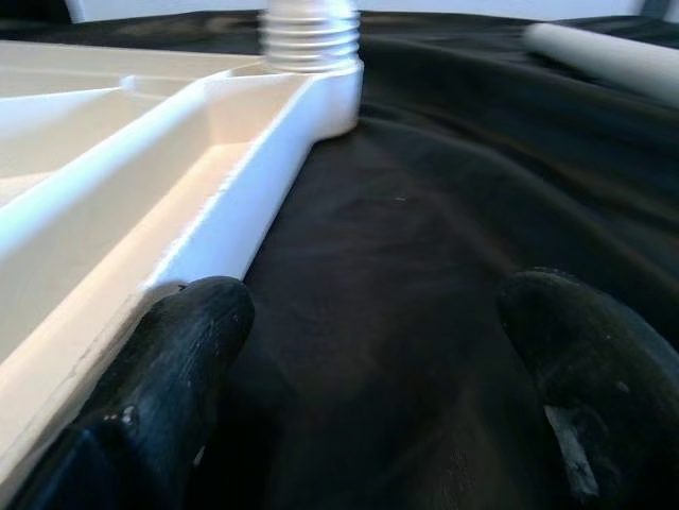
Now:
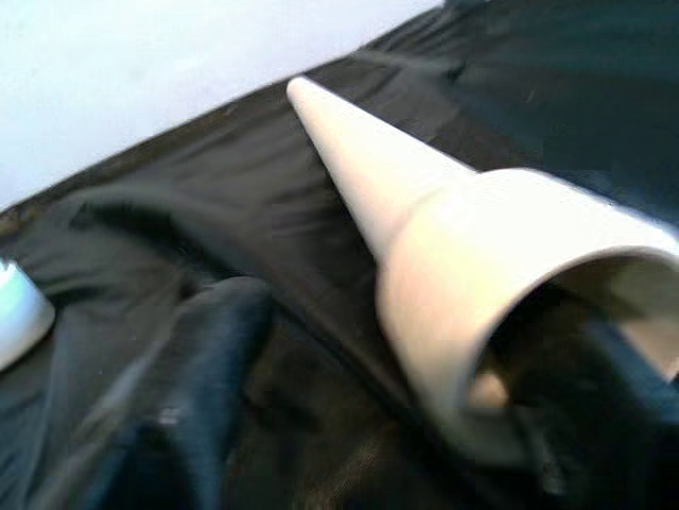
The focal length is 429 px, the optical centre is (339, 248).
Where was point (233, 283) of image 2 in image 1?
on the gripper
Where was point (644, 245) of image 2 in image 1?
out of view
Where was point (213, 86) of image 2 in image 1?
out of view
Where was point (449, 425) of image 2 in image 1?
on the gripper
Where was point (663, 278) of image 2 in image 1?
out of view
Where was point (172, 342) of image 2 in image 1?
on the gripper
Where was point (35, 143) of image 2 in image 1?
out of view
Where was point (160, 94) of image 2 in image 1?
out of view
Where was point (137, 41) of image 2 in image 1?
out of view
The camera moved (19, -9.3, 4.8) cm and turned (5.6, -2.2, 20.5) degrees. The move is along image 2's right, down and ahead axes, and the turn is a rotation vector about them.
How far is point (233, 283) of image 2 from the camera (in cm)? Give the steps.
Match in image 1: it moves with the camera, so can't triangulate
Estimated depth ≈ 9.1 cm
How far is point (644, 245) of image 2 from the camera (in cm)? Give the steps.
Match in image 1: out of view, so can't triangulate
Estimated depth ≈ 6.8 cm
